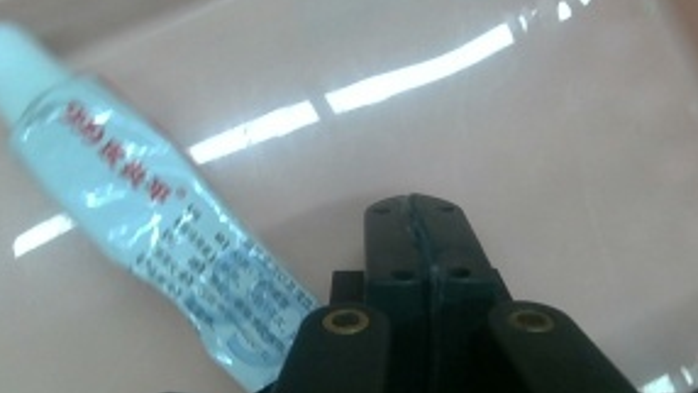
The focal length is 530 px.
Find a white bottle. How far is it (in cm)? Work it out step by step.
Position in the image: (113, 172)
Edges: (93, 236), (177, 151)
Size in the image = √((177 - 93)² + (236 - 151)²) = 120 px
Real size ≈ 2.3 cm
Depth = focal length × real size / size in the image = 530 × 2.3 / 120 = 10.2 cm
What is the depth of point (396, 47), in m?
0.112
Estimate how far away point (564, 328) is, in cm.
7.4
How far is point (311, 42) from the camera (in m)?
0.111
